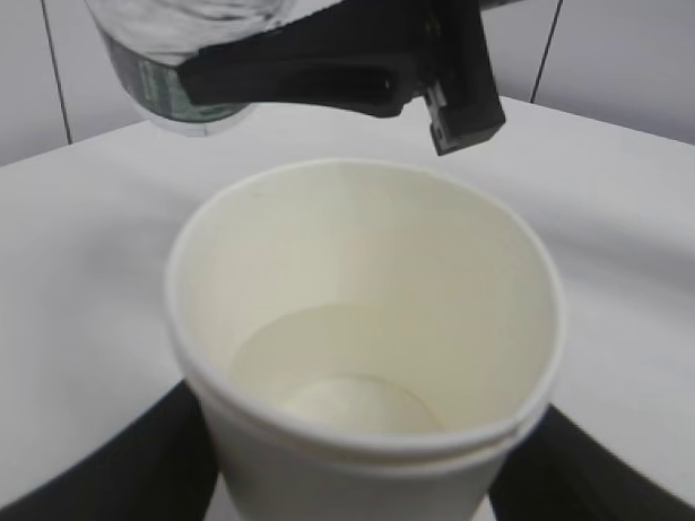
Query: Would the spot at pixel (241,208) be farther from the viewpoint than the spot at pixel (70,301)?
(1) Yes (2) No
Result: 2
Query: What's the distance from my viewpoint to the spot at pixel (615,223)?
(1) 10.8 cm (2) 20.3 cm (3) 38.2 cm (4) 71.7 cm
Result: 3
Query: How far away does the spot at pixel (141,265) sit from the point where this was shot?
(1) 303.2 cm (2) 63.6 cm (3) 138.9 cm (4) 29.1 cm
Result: 4
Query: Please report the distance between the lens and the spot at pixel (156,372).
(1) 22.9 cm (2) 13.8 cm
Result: 1
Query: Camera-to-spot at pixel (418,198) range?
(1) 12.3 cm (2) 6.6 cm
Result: 1
